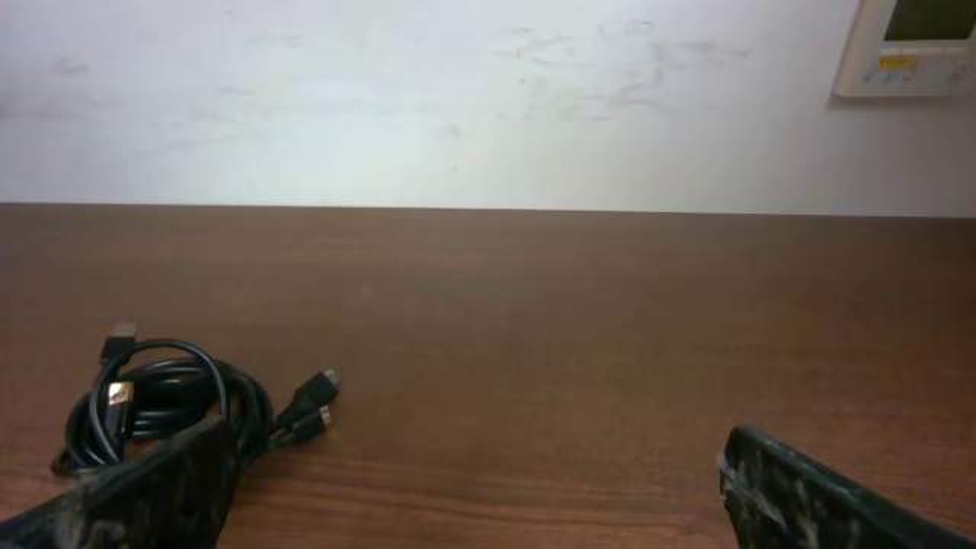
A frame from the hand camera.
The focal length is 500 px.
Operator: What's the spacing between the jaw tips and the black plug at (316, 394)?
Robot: 26.2 centimeters
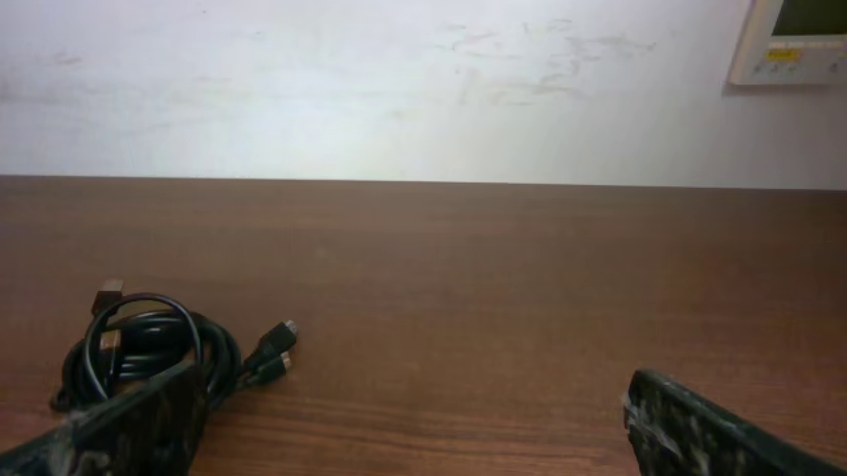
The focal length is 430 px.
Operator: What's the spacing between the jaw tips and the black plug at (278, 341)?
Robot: 26.1 centimeters
